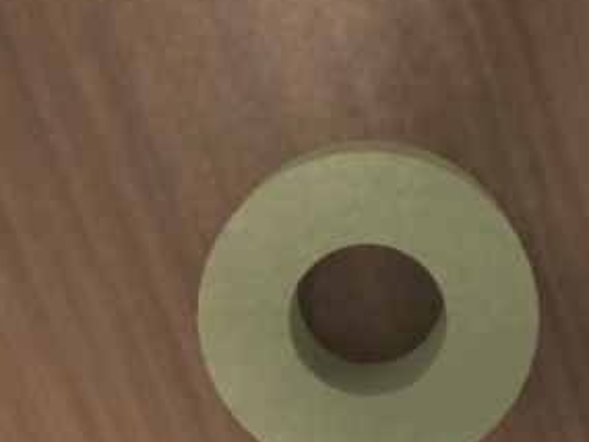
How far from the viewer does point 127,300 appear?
222 millimetres

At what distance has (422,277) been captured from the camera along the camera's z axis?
21.4 cm

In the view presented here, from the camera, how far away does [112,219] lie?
8.59 inches

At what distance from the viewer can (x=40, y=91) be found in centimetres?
21.4

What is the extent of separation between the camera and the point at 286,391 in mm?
202

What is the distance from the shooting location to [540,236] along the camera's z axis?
8.24 inches

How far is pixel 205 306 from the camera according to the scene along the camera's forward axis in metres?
0.20

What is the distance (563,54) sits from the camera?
201 millimetres
